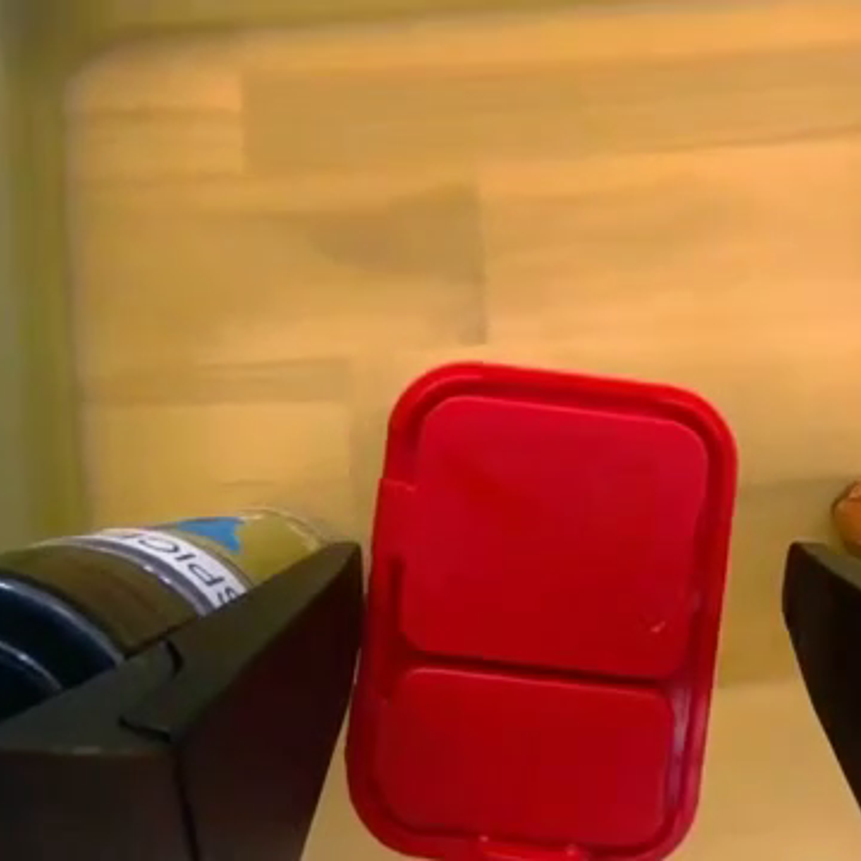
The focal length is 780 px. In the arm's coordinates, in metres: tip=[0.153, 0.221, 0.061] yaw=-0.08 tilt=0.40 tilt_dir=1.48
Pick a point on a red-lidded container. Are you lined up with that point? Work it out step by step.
Red-lidded container: at (546, 608)
Where the gripper would land: (580, 573)
Offset right in the picture: about -0.006 m
Offset up in the picture: about -0.003 m
Picture right, in the arm's axes = (cos(yaw), sin(yaw)) = (cos(-0.08), sin(-0.08)) = (0.997, -0.080)
Picture up, in the arm's axes = (-sin(yaw), cos(yaw)) = (0.080, 0.997)
Move = offset right * picture right + offset up * picture up = -0.006 * (0.997, -0.080) + (-0.003) * (0.080, 0.997) = (-0.006, -0.003) m
Target = tip + move = (0.153, 0.221) + (-0.006, -0.003) = (0.147, 0.218) m
Length of the move = sqrt((-0.006)^2 + (-0.003)^2) = 0.007 m
Lined up (within 0.02 m)? 0.007 < 0.02, so yes
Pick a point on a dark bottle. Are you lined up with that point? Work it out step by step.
Dark bottle: at (27, 596)
Where the gripper would land: (580, 573)
Offset right in the picture: about -0.061 m
Offset up in the picture: about 0.001 m
Picture right, in the arm's axes = (cos(yaw), sin(yaw)) = (cos(-0.08), sin(-0.08)) = (0.997, -0.080)
Picture up, in the arm's axes = (-sin(yaw), cos(yaw)) = (0.080, 0.997)
Move = offset right * picture right + offset up * picture up = -0.061 * (0.997, -0.080) + 0.001 * (0.080, 0.997) = (-0.061, 0.006) m
Target = tip + move = (0.153, 0.221) + (-0.061, 0.006) = (0.092, 0.227) m
Length of the move = sqrt((-0.061)^2 + 0.006^2) = 0.061 m
Lined up (within 0.02 m)? 0.061 >= 0.02, so no
